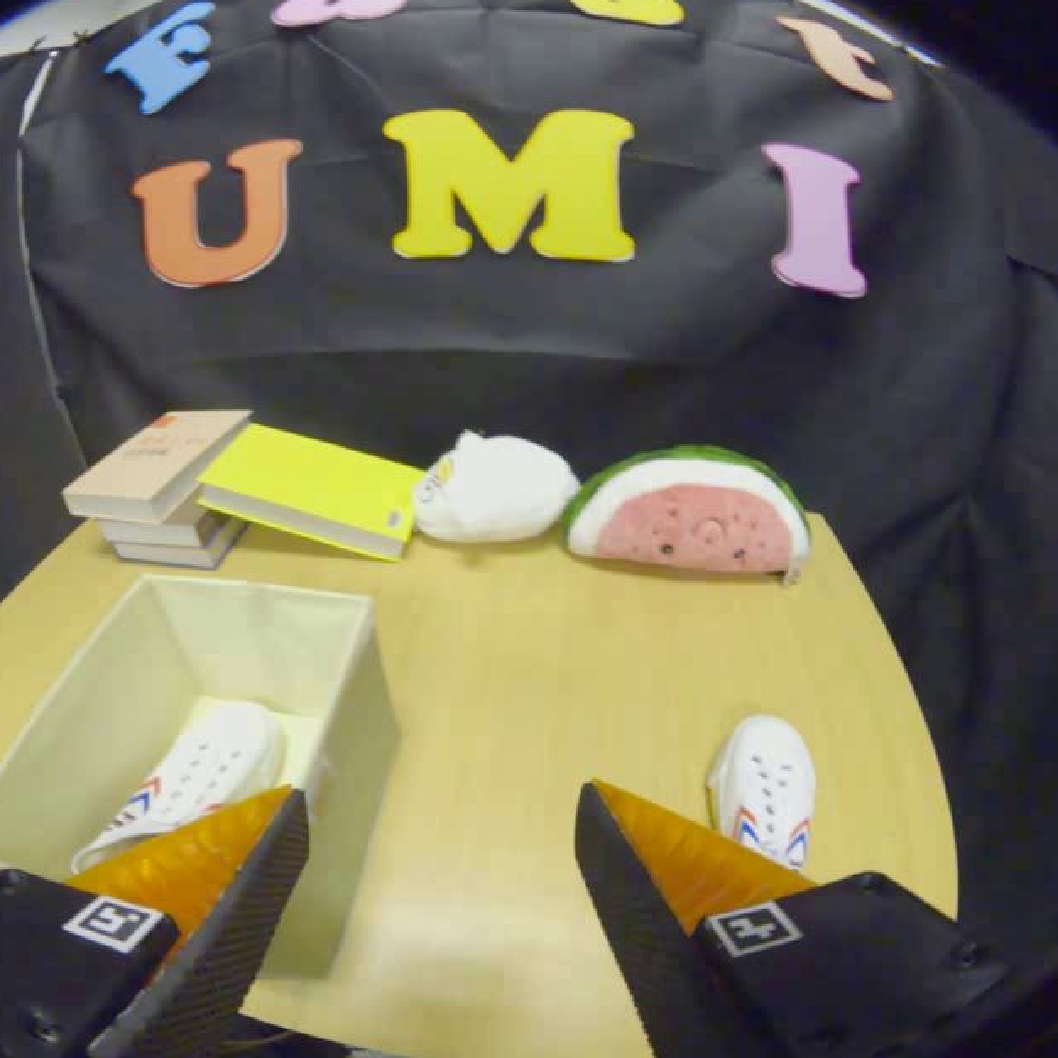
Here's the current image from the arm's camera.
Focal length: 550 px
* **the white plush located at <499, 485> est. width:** 179mm
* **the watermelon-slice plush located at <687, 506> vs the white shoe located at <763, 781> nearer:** The white shoe
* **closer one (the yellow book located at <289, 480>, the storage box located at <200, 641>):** The storage box
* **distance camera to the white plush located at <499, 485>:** 610mm
